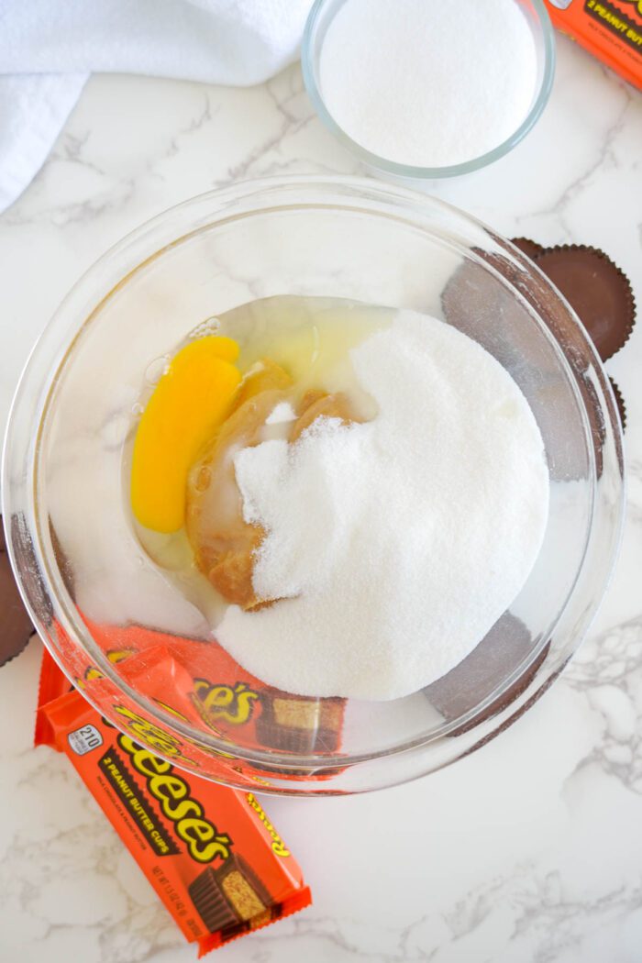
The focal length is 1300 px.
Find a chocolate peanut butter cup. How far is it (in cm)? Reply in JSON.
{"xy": [593, 293], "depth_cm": 53.1}
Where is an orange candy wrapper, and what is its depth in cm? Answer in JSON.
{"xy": [176, 824], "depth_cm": 52.1}
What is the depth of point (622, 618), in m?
0.536
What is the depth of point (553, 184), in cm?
54.6
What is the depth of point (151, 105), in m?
0.546
